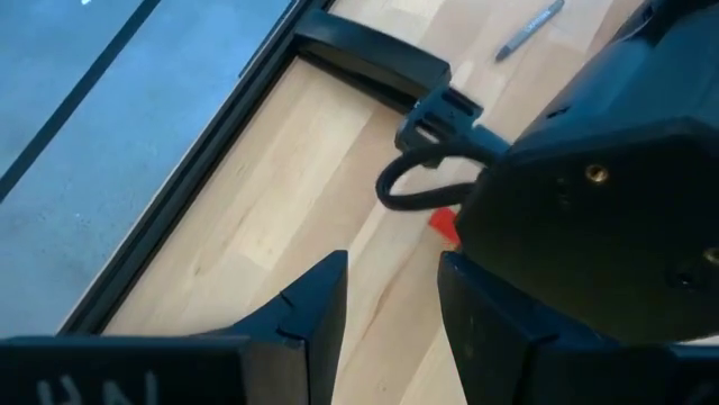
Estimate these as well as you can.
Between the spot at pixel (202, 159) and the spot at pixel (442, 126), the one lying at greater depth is the spot at pixel (202, 159).
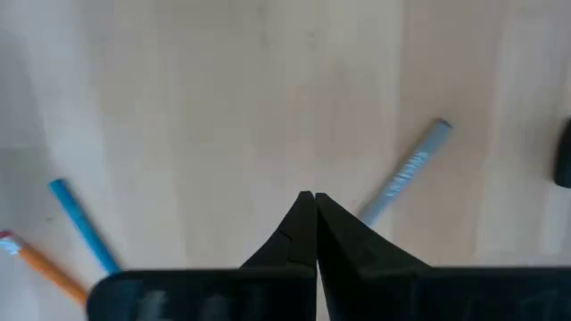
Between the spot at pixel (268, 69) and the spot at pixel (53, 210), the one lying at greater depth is the spot at pixel (53, 210).
